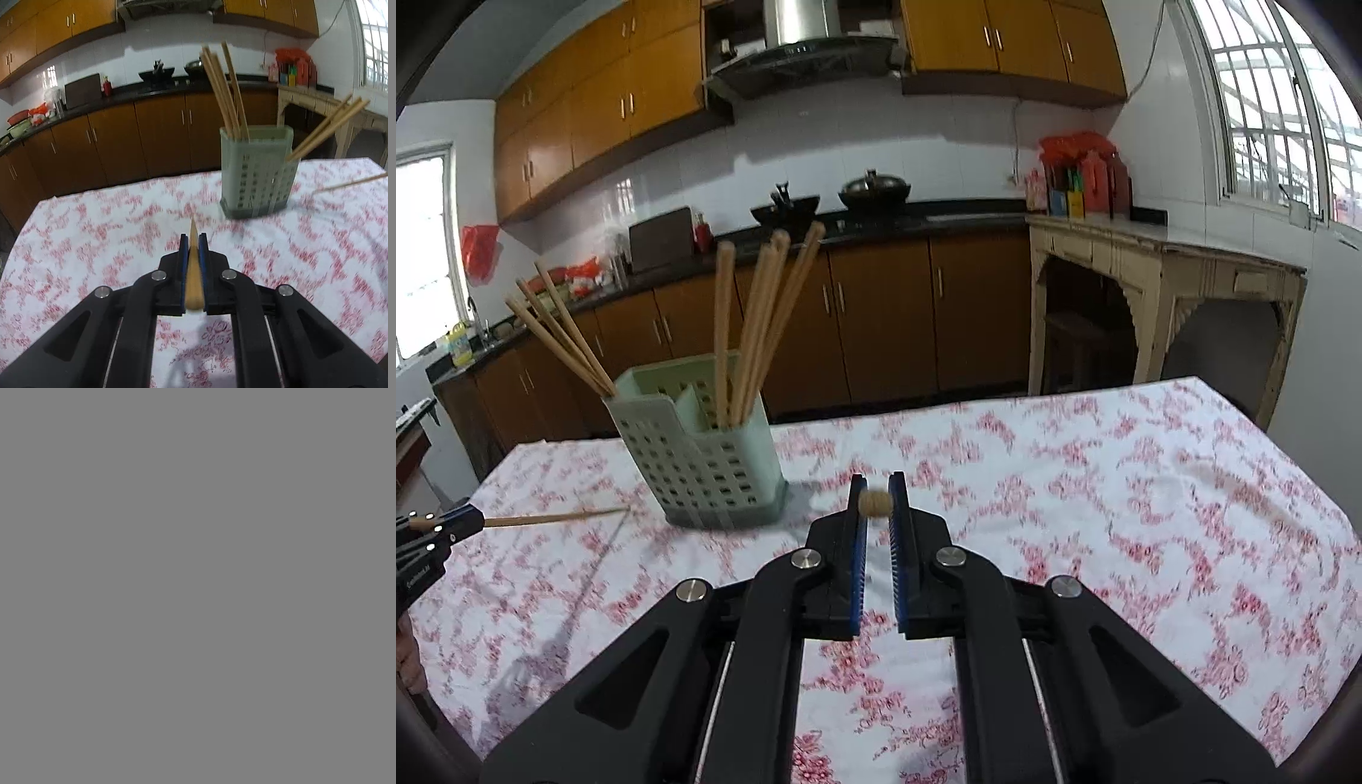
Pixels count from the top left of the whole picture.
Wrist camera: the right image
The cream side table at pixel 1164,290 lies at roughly 23.2 in from the camera.
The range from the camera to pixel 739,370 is 8.5 in.
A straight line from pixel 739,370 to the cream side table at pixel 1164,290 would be 31.5 in long.
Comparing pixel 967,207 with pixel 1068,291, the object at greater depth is pixel 967,207.
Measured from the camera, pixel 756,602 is 2.5 in away.
